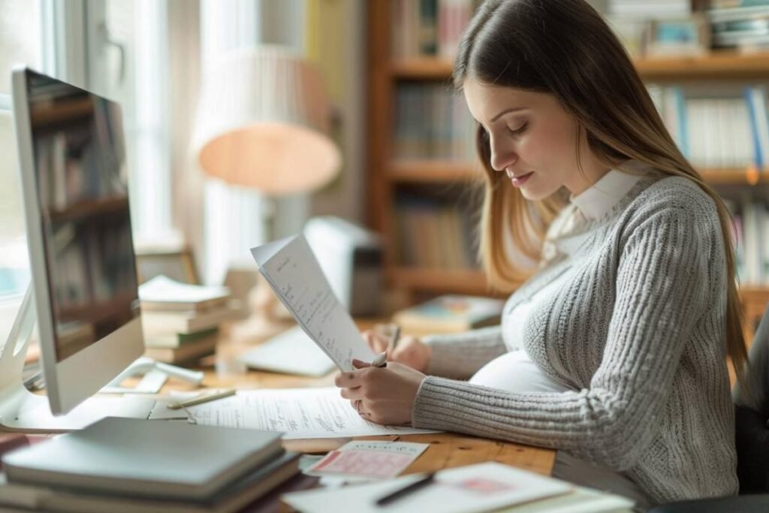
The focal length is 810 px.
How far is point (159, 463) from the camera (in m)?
0.721
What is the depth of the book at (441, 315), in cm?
193.8
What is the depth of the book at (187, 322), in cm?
143.5
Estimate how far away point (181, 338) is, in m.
1.422
